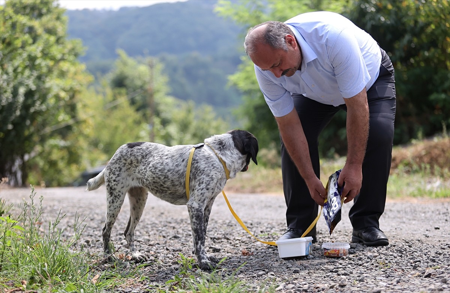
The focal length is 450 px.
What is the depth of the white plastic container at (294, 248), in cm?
398.4
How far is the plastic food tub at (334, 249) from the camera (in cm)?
401.2
